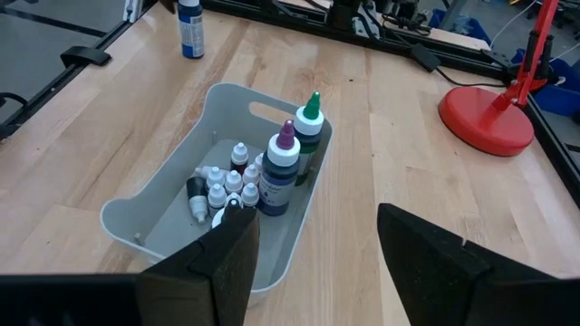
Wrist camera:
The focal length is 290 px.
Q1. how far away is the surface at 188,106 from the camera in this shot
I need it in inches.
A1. Roughly 15.5 in

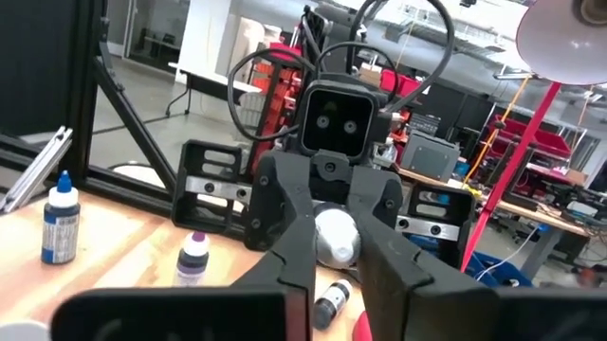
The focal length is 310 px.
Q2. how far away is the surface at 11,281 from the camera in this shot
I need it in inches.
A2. Roughly 13.2 in

